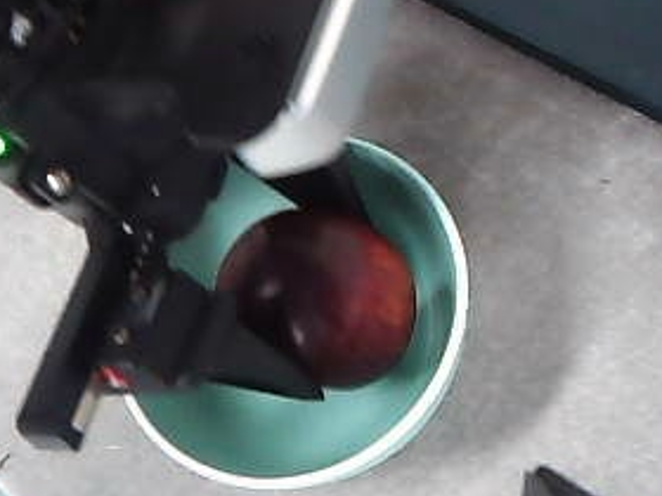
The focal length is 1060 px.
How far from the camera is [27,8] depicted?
21.4 centimetres

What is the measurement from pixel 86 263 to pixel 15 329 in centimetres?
19.3

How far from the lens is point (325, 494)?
37.1cm

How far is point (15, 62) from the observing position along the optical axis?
0.220 m

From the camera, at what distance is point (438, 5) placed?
0.432m

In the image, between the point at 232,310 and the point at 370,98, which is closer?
the point at 232,310

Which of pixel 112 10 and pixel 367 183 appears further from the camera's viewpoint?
pixel 367 183

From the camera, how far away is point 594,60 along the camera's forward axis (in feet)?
1.315

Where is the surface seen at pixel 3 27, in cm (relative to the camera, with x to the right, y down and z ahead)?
(-6.7, -4.5, 21.3)

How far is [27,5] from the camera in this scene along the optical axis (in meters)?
0.212

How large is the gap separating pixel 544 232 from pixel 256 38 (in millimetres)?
198

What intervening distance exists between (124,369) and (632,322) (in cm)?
18.2

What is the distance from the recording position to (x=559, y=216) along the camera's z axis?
0.386 metres

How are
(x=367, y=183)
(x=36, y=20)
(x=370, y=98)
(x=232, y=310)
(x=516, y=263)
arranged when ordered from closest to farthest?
(x=36, y=20) < (x=232, y=310) < (x=367, y=183) < (x=516, y=263) < (x=370, y=98)

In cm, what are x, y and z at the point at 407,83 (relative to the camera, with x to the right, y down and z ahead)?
(3.0, -6.5, 42.5)

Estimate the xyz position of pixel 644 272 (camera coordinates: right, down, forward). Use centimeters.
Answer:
(10.4, 0.8, 37.0)

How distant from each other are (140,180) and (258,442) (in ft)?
0.441

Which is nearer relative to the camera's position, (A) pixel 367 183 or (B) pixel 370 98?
(A) pixel 367 183

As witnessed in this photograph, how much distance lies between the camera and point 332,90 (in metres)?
0.211

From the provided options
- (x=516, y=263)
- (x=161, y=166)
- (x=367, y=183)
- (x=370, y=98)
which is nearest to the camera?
(x=161, y=166)

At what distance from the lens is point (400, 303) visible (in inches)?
13.26

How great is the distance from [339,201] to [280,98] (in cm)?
13.3

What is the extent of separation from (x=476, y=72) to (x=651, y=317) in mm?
117
